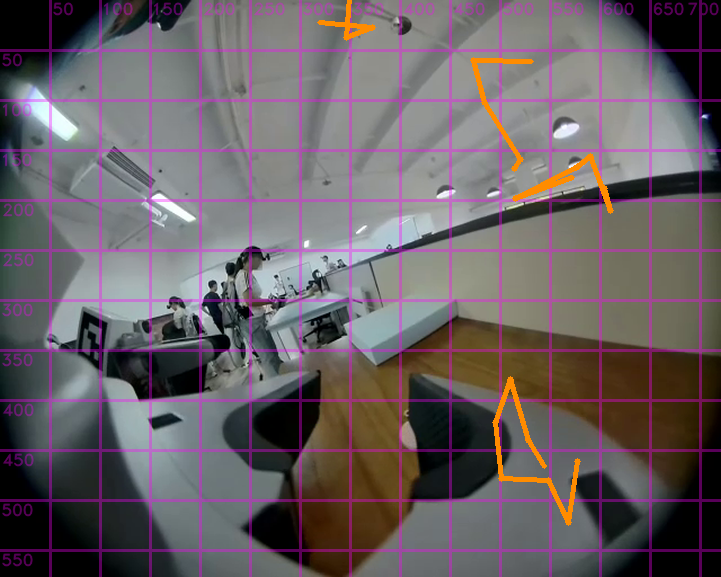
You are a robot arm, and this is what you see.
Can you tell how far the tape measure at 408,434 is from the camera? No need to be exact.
0.2 m
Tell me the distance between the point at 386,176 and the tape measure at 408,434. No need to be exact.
5.2 m
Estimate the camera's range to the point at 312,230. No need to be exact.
3.8 m
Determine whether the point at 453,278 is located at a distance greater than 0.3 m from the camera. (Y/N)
Y
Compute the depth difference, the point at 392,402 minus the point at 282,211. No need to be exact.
-3.2 m
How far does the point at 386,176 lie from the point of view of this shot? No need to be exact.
4.2 m
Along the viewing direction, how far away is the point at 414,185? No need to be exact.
4.4 m
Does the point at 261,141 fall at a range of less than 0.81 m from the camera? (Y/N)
N
